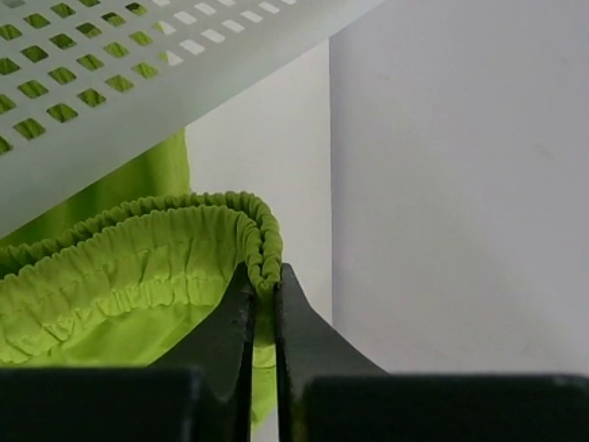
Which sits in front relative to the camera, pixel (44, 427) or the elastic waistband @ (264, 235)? Pixel (44, 427).
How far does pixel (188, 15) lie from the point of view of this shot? 188 mm.
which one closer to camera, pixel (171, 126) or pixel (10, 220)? Pixel (10, 220).
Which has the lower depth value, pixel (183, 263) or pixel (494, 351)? Pixel (183, 263).
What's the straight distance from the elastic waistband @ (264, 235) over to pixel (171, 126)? 50 mm.
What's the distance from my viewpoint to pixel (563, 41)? 309 mm.
